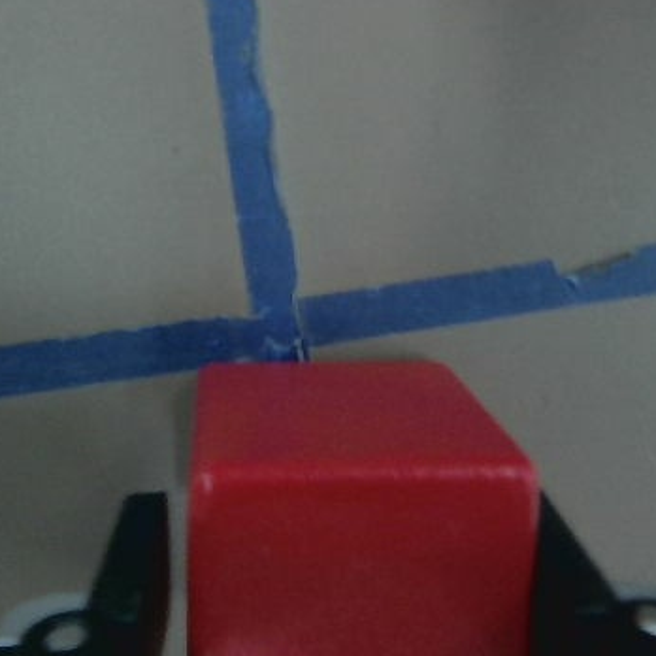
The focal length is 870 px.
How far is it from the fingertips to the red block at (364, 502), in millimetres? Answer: 44 millimetres
